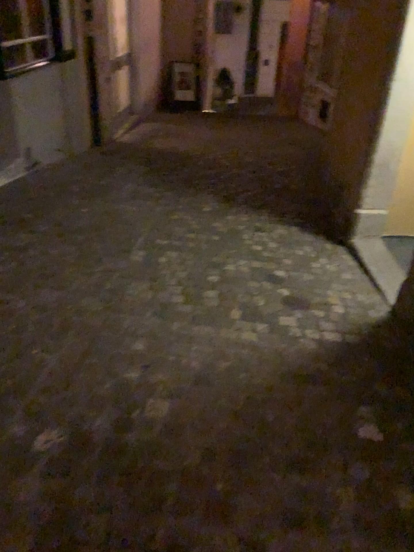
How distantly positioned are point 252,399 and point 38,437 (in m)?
0.82

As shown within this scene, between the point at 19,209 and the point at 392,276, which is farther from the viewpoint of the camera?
the point at 19,209

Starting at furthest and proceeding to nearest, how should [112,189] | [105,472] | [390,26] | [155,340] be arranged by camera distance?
[112,189], [390,26], [155,340], [105,472]

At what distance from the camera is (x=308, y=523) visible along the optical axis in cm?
137

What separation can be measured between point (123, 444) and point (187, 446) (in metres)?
0.22

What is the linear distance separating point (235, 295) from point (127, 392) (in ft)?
3.45

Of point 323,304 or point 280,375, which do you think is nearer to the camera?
point 280,375

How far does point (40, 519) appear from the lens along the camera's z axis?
4.40 feet

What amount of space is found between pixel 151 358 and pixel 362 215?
209cm

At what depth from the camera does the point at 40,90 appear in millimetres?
4523

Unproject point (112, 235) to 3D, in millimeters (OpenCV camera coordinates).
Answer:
(-693, -258, 3377)

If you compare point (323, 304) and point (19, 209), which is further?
point (19, 209)

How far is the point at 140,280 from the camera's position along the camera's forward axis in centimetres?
276

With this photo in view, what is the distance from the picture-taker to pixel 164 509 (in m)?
1.38

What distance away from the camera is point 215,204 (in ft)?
14.2

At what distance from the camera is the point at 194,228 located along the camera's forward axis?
12.1ft

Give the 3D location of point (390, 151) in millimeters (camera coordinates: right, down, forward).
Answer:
(1296, -838, 3225)

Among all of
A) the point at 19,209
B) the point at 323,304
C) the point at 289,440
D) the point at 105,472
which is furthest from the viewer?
the point at 19,209

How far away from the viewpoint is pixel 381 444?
1.66 metres

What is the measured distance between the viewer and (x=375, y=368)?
2086 millimetres

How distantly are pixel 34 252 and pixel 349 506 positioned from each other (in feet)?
7.72

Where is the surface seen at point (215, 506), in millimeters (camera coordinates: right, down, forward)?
(29, 721, 1395)

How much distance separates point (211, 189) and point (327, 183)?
1247 mm
